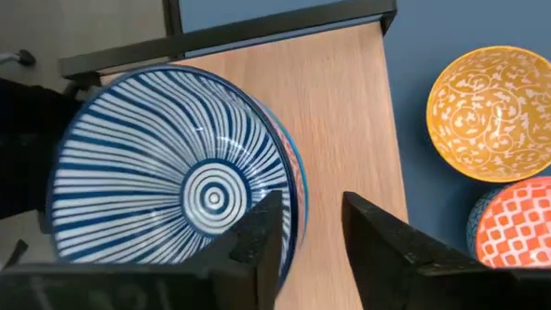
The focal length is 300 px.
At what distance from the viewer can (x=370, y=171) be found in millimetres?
190

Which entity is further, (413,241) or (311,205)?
(311,205)

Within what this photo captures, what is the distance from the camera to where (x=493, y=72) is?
285 mm

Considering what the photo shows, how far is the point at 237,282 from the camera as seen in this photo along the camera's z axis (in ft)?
0.145

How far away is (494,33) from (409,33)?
86 millimetres

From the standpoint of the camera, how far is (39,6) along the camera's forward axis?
133.7 centimetres

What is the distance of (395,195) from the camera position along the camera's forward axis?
18.9cm

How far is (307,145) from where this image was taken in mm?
199

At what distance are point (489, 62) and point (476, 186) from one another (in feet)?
0.418

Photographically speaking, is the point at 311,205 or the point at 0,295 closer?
the point at 0,295

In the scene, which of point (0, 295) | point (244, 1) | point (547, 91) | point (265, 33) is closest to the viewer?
point (0, 295)

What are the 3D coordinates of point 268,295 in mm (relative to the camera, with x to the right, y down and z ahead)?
(-2, 33, 70)

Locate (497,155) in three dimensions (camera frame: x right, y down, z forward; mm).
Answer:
(224, 1, 293)

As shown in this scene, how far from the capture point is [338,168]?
7.67 inches

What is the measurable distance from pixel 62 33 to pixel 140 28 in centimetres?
37.8

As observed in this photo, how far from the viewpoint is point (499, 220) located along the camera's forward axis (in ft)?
0.987

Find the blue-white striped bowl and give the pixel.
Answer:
(171,193)
